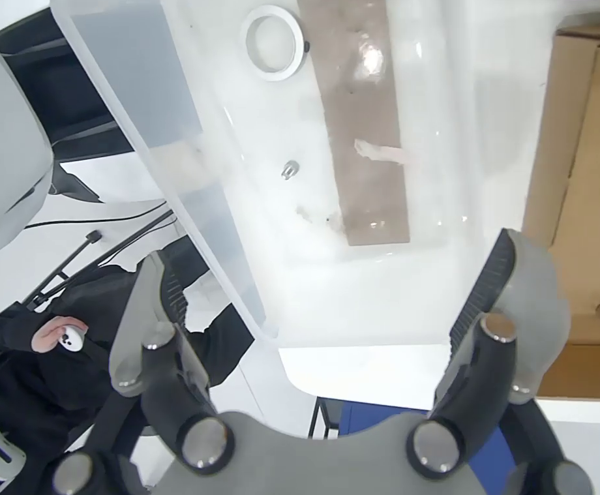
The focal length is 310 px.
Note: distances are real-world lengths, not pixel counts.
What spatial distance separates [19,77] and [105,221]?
0.998 metres

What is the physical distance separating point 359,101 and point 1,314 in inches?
43.33

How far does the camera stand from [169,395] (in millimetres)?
74

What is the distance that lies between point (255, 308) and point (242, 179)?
0.419ft

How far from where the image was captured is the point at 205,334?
3.475 ft

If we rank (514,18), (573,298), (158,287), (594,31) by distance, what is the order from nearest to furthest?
(158,287)
(594,31)
(514,18)
(573,298)

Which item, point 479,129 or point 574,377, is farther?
point 574,377

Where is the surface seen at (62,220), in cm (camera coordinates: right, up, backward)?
(-115.1, 13.5, -153.8)

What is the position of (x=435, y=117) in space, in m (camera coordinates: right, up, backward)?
(0.108, 0.101, -0.232)

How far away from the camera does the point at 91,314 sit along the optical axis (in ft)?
2.834

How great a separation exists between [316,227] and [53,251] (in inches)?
76.01

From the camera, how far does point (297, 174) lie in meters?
0.289

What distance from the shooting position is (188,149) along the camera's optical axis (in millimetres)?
239

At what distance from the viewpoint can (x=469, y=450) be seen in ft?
0.198

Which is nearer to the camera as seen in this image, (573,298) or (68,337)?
(573,298)

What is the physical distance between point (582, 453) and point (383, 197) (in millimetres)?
2275

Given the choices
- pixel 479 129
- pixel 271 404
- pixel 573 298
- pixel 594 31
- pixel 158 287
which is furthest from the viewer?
pixel 271 404

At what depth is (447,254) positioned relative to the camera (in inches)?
11.93

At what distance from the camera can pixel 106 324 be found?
87.3 centimetres

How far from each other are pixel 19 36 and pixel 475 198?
90.5 cm

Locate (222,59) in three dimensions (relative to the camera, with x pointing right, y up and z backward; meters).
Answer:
(-0.060, 0.151, -0.244)

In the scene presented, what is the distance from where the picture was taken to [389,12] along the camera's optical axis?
0.199 meters

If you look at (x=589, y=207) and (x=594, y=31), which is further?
(x=589, y=207)
